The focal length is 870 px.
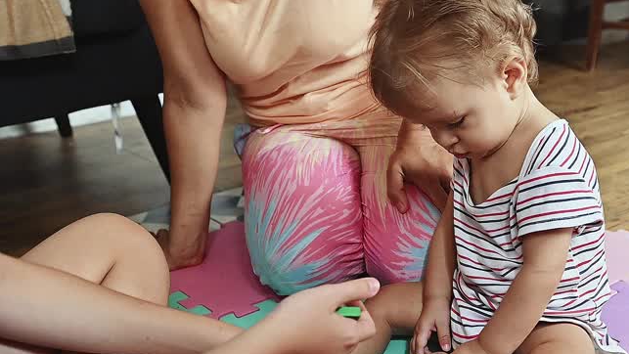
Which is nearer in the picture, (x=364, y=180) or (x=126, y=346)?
(x=126, y=346)

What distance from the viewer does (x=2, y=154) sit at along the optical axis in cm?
239

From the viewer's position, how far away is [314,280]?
1.30 metres

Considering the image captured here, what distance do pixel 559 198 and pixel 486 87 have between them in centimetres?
14

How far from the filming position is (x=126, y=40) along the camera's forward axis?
5.52ft

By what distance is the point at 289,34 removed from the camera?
49.8 inches

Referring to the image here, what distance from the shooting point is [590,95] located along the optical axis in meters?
2.50

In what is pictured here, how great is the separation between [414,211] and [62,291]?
1.94 feet

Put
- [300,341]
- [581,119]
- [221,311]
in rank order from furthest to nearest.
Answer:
[581,119], [221,311], [300,341]

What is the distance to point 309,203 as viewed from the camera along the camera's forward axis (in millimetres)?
1289

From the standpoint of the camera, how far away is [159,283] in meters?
0.94

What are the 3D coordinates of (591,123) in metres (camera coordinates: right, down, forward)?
(0.71, -0.14, 2.17)

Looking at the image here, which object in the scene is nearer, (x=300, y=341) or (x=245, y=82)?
(x=300, y=341)

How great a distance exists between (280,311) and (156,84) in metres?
1.11

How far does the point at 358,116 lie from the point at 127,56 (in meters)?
0.56

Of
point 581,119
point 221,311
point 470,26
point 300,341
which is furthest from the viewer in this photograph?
point 581,119

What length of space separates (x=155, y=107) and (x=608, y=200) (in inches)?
35.9

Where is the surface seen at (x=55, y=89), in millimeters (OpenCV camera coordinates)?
(-452, -154, 1605)

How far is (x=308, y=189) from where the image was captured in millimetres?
1291

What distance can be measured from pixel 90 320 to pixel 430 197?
1.93 feet

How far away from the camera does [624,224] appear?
1.46 metres

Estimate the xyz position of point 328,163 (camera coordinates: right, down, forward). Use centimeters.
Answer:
(2, -2, 130)

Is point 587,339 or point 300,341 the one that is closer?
point 300,341
